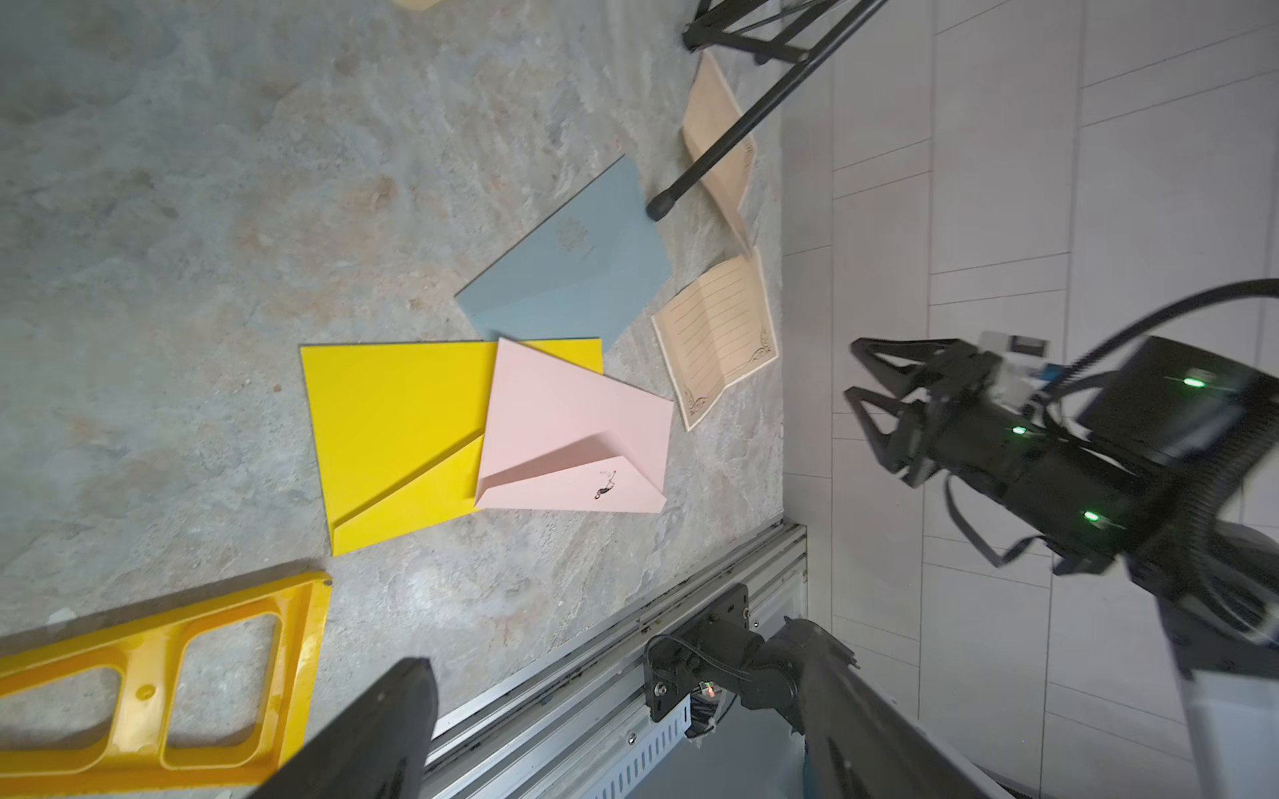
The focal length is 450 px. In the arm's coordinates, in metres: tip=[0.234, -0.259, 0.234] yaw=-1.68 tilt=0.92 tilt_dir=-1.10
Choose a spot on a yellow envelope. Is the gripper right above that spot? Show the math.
Yellow envelope: pixel (397, 397)
Going straight down, the gripper lands at: (323, 513)
Error right in the image ≈ 0.040 m
Error up in the image ≈ 0.061 m
Image right, in the arm's axes = (cos(yaw), sin(yaw)) = (cos(-1.68), sin(-1.68)) = (-0.109, -0.994)
Image up, in the arm's axes = (-sin(yaw), cos(yaw)) = (0.994, -0.109)
Move = error right × image right + error up × image up = 0.040 × (-0.109, -0.994) + 0.061 × (0.994, -0.109) = (0.056, -0.046) m
New position = tip + move = (0.234, -0.259) + (0.056, -0.046) = (0.290, -0.305) m
Distance to move = √(0.056² + (-0.046)²) = 0.072 m
Lined up (within 0.02 m)? 0.072 ≥ 0.02, so no
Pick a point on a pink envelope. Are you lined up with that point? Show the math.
Pink envelope: pixel (575, 428)
Going straight down, the gripper lands at: (323, 513)
Error right in the image ≈ 0.177 m
Error up in the image ≈ 0.039 m
Image right, in the arm's axes = (cos(yaw), sin(yaw)) = (cos(-1.68), sin(-1.68)) = (-0.109, -0.994)
Image up, in the arm's axes = (-sin(yaw), cos(yaw)) = (0.994, -0.109)
Move = error right × image right + error up × image up = 0.177 × (-0.109, -0.994) + 0.039 × (0.994, -0.109) = (0.019, -0.180) m
New position = tip + move = (0.234, -0.259) + (0.019, -0.180) = (0.253, -0.439) m
Distance to move = √(0.019² + (-0.180)²) = 0.181 m
Lined up (within 0.02 m)? 0.181 ≥ 0.02, so no
